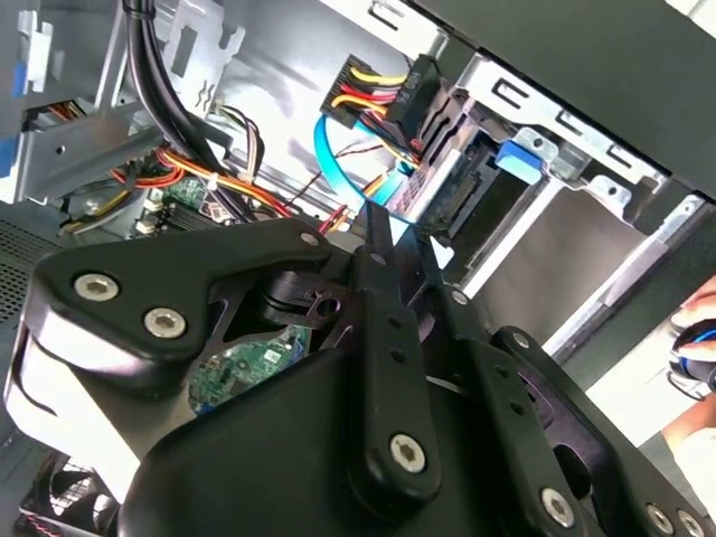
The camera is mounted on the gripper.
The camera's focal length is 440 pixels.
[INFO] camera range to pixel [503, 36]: 13.2 centimetres
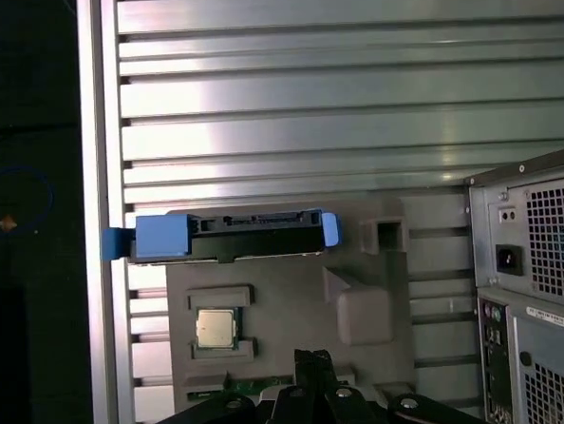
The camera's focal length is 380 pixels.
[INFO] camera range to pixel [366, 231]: 31.8 centimetres
